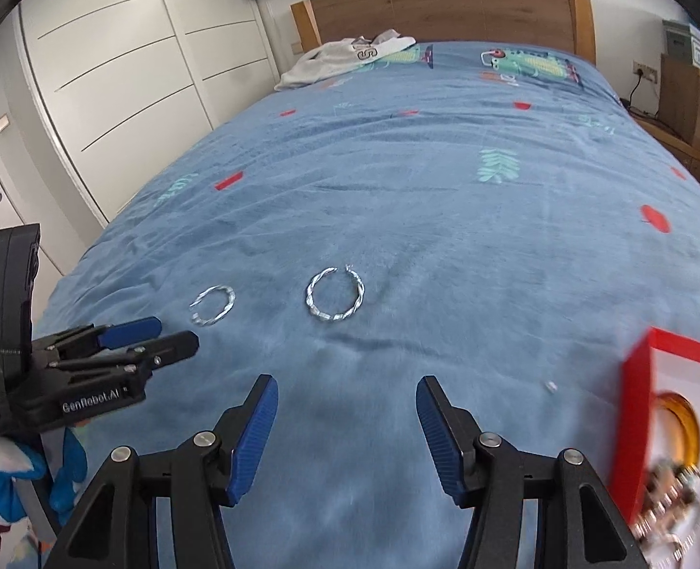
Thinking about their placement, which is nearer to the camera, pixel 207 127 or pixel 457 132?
pixel 457 132

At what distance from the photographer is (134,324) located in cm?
19.6

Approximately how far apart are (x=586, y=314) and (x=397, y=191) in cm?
19.5

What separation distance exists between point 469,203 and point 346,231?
11.1 cm

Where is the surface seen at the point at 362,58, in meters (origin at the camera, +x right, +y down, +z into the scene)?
(0.050, -0.904, 0.940)

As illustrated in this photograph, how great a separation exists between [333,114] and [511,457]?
0.616 metres

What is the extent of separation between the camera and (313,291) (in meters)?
0.206

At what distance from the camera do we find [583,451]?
9.5 centimetres

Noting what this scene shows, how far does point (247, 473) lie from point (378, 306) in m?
0.132

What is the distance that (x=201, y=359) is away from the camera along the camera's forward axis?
0.630ft

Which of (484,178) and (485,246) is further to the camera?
(484,178)

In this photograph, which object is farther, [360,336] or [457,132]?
[457,132]

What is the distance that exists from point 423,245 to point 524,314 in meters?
0.089

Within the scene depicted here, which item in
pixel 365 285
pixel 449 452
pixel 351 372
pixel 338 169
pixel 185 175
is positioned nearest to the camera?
pixel 449 452

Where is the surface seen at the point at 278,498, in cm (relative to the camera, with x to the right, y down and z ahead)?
(-3.6, 10.7, 11.9)

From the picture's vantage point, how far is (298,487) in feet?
0.398

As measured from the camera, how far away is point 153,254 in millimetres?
310

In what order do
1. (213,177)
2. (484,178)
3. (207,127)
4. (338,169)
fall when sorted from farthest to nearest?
1. (207,127)
2. (213,177)
3. (338,169)
4. (484,178)

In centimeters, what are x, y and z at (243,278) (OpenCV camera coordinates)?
(-8.7, -0.6, 23.4)

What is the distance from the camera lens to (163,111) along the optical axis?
0.943 m

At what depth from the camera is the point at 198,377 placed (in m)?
0.182

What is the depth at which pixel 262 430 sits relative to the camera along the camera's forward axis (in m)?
0.090

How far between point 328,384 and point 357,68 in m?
1.211
